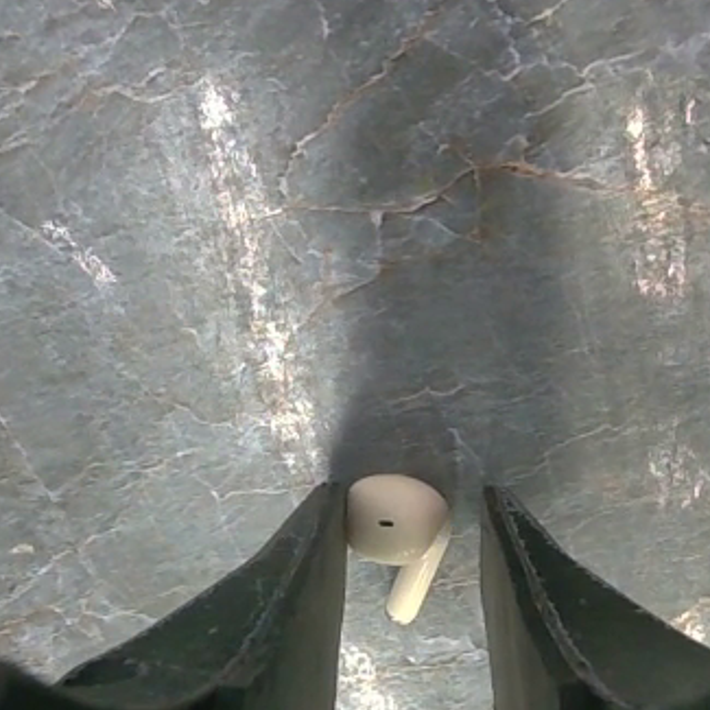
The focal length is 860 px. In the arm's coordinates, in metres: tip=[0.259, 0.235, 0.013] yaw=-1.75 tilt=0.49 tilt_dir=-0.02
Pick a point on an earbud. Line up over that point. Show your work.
Earbud: pixel (396, 516)
Spot straight below the gripper: (413, 507)
Gap right in the image ≈ -0.002 m
Gap up in the image ≈ 0.001 m
Image right, in the arm's axes = (cos(yaw), sin(yaw)) = (cos(-1.75), sin(-1.75)) = (-0.178, -0.984)
Image up, in the arm's axes = (-sin(yaw), cos(yaw)) = (0.984, -0.178)
Move = gap right * image right + gap up * image up = -0.002 * (-0.178, -0.984) + 0.001 * (0.984, -0.178) = (0.001, 0.002) m
New position = tip + move = (0.259, 0.235) + (0.001, 0.002) = (0.260, 0.237) m
Distance to move = sqrt(0.001^2 + 0.002^2) = 0.002 m
Lined up before the move (within 0.02 m)? 0.002 < 0.02, so yes
